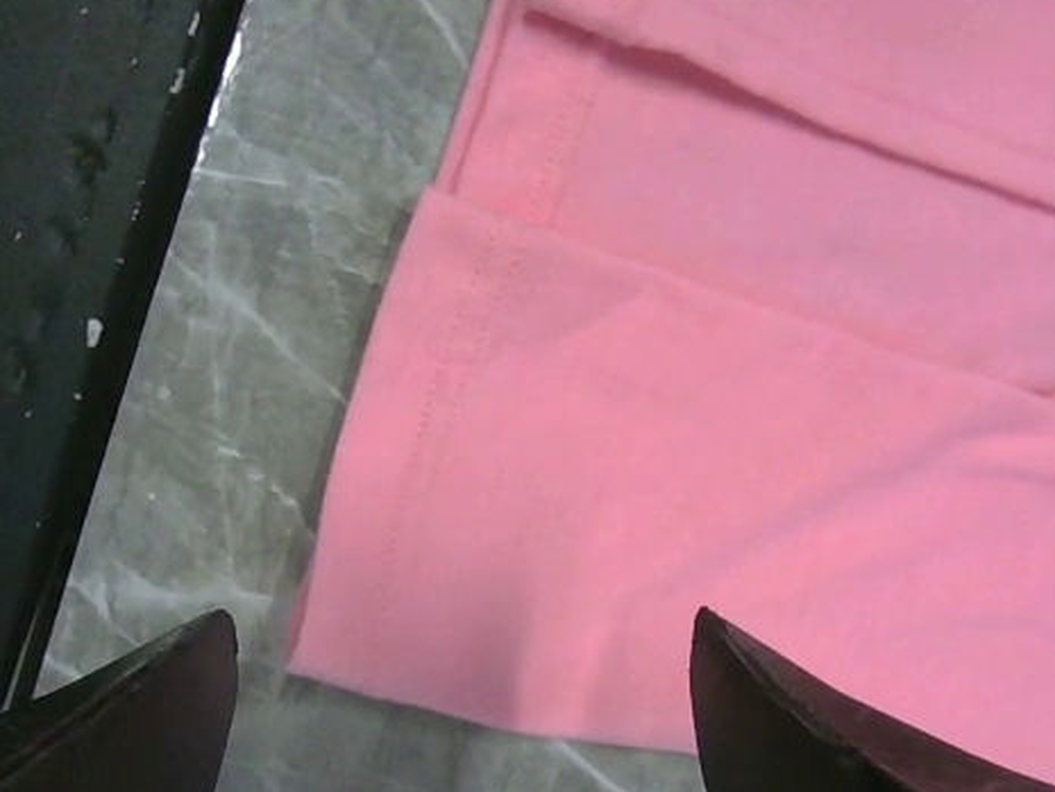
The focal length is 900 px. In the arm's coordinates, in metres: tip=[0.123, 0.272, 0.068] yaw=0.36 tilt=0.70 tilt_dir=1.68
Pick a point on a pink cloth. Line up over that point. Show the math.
Pink cloth: pixel (786, 323)
Spot straight below the gripper: (422, 566)
Gap right in the image ≈ 0.089 m
Gap up in the image ≈ 0.052 m
Image right, in the arm's axes = (cos(yaw), sin(yaw)) = (cos(0.36), sin(0.36)) = (0.936, 0.352)
Image up, in the arm's axes = (-sin(yaw), cos(yaw)) = (-0.352, 0.936)
Move = gap right × image right + gap up × image up = 0.089 × (0.936, 0.352) + 0.052 × (-0.352, 0.936) = (0.065, 0.080) m
New position = tip + move = (0.123, 0.272) + (0.065, 0.080) = (0.188, 0.352) m
Distance to move = √(0.065² + 0.080²) = 0.103 m
Lined up before the move (within 0.02 m)? 0.103 ≥ 0.02, so no
